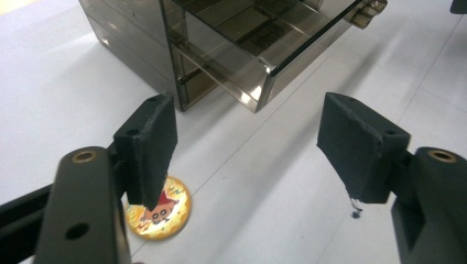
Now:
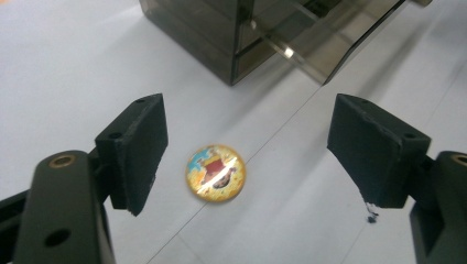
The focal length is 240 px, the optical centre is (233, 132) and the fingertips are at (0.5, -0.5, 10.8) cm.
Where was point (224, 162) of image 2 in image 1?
[167, 194]
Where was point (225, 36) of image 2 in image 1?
[164, 63]
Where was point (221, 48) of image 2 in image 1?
[163, 75]
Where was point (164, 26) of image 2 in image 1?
[118, 53]
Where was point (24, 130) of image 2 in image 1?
out of view
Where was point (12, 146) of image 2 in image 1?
out of view
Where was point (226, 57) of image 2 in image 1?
[170, 83]
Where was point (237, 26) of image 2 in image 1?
[172, 53]
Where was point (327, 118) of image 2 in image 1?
[283, 141]
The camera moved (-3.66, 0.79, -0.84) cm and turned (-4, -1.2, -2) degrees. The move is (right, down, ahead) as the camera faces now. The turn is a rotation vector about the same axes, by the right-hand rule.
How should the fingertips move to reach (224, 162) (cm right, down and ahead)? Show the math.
Same point in image 1: (167, 194)
Lens distortion: small
With the camera's turn undone = (167, 194) rotated by (4, 1.2, 2) degrees = (172, 174)
Parallax in x = 172 - 224 = -52 px
Pixels from centre = 172 - 233 = -61 px
Depth = (focal length × move right - pixels from centre × move ahead) / parallax = (240 × (-3.66) - (-61) × (-0.84)) / (-52) = (-878.4 - 51.24) / (-52) = -929.64 / (-52) = 17.9 cm
Right of the camera = (x - centre x) × depth / focal length = (224 - 233) × 17.9 / 240 = -0.7 cm
Down from the camera = (y - centre y) × depth / focal length = (162 - 132) × 17.9 / 240 = 2.2 cm
From the fingertips = (right, down, depth) - fingertips = (-0.7, 2.2, 17.9) - (0.5, -0.5, 10.8) = (-1.2, 2.7, 7.1) cm
Between the fingers? no
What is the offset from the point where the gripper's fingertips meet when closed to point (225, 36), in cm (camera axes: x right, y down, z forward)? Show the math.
Same point in image 1: (164, 63)
Lens distortion: small
With the camera's turn undone = (164, 63) rotated by (4, 1.2, 2) degrees = (171, 43)
Parallax in x = 171 - 225 = -54 px
Pixels from centre = 171 - 233 = -62 px
Depth = (focal length × move right - pixels from centre × move ahead) / parallax = (240 × (-3.66) - (-62) × (-0.84)) / (-54) = (-878.4 - 52.08) / (-54) = -930.48 / (-54) = 17.2 cm
Right of the camera = (x - centre x) × depth / focal length = (225 - 233) × 17.2 / 240 = -0.6 cm
Down from the camera = (y - centre y) × depth / focal length = (36 - 132) × 17.2 / 240 = -6.9 cm
From the fingertips = (right, down, depth) - fingertips = (-0.6, -6.9, 17.2) - (0.5, -0.5, 10.8) = (-1.1, -6.4, 6.4) cm
Between the fingers? no
